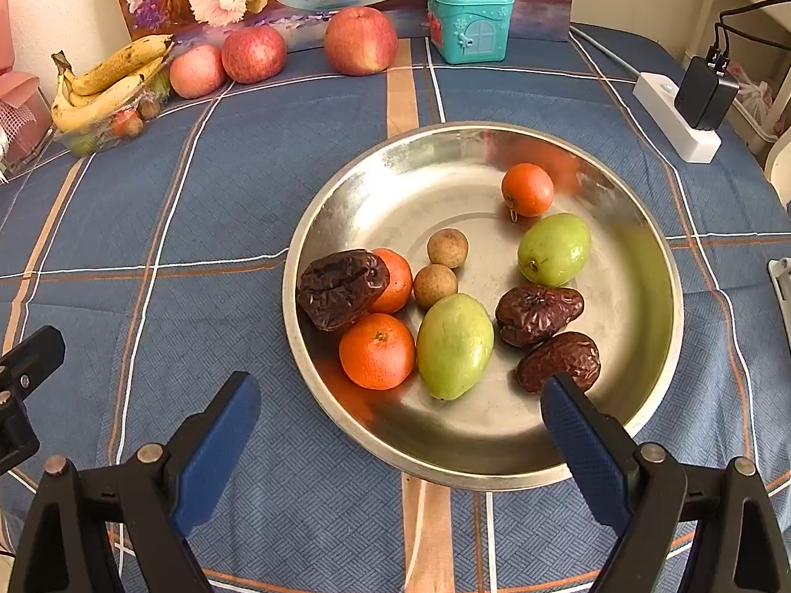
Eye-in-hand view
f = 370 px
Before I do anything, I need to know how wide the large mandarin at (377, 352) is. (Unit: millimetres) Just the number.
39
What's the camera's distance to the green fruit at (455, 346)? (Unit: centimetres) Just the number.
17.2
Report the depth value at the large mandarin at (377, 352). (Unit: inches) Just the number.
6.9
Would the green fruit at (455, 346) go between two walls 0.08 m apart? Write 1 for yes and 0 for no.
1
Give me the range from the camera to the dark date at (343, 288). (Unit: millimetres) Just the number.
172
